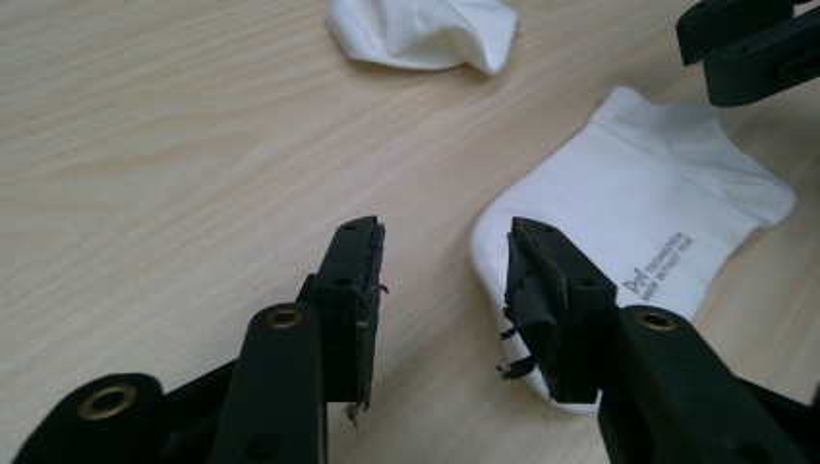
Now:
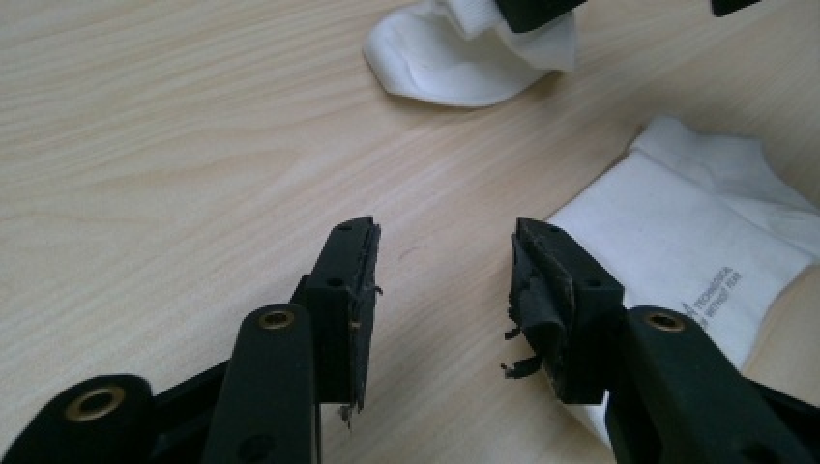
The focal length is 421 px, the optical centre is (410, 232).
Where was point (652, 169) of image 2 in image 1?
[608, 140]
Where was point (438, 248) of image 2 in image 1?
[394, 223]
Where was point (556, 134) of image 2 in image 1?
[516, 109]
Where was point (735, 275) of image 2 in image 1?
[687, 240]
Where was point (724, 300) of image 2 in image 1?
[674, 264]
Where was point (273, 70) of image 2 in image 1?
[233, 55]
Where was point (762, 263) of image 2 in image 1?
[714, 228]
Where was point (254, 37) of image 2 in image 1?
[213, 23]
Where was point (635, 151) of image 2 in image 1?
[592, 124]
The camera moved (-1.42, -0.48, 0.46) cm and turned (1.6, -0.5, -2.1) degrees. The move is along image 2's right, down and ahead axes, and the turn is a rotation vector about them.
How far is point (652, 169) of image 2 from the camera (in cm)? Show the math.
Same point in image 1: (608, 140)
Lens distortion: small
Without the rotation = (608, 140) rotated by (-1.6, 0.5, 2.1) degrees = (614, 159)
Disparity in x = 614 - 652 = -38 px
Pixels from centre = 614 - 410 = 204 px
Depth = (focal length · move right - pixels from centre · move ahead) / disparity = (421 · (-1.42) - 204 · 0.46) / (-38) = (-597.82 - 93.84) / (-38) = -691.66 / (-38) = 18.2 cm
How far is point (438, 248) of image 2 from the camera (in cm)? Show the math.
Same point in image 1: (394, 223)
Lens distortion: small
Without the rotation = (394, 223) rotated by (-1.6, 0.5, 2.1) degrees = (398, 234)
Disparity in x = 398 - 438 = -40 px
Pixels from centre = 398 - 410 = -12 px
Depth = (focal length · move right - pixels from centre · move ahead) / disparity = (421 · (-1.42) - (-12) · 0.46) / (-40) = (-597.82 - (-5.52)) / (-40) = -592.3 / (-40) = 14.8 cm
